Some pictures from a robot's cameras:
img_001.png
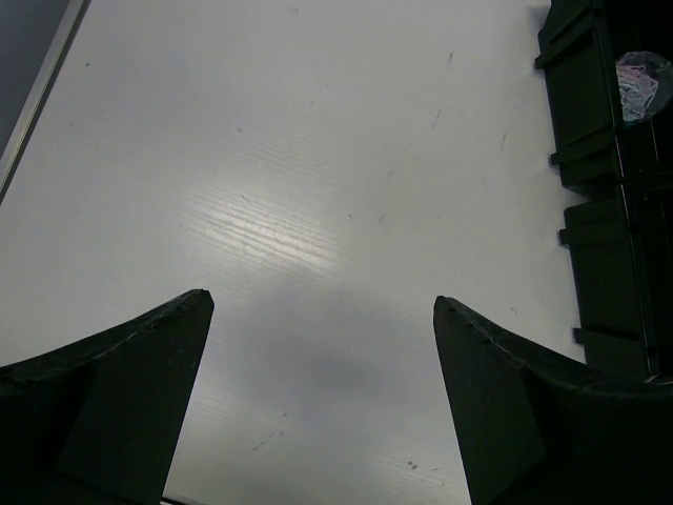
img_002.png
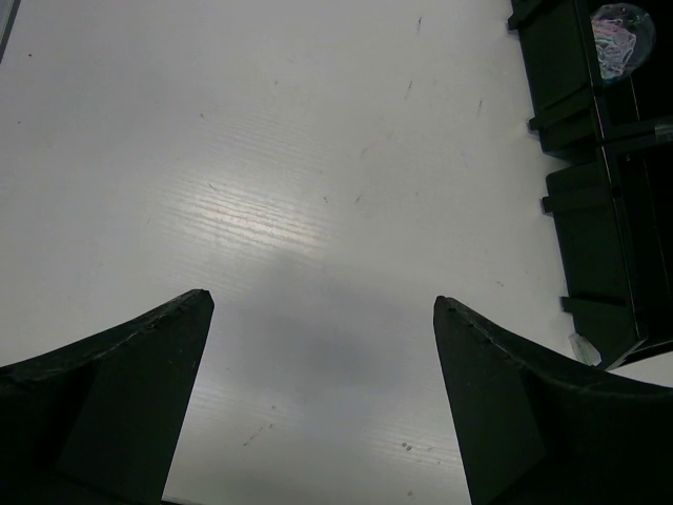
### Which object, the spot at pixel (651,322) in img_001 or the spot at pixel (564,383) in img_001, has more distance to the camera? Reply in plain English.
The spot at pixel (651,322) in img_001 is more distant.

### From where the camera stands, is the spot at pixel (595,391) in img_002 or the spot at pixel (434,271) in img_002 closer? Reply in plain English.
The spot at pixel (595,391) in img_002 is closest.

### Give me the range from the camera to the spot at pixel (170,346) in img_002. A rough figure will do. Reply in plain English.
The depth is 116 millimetres.

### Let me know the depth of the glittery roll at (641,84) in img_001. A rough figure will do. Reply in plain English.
Approximately 336 millimetres.

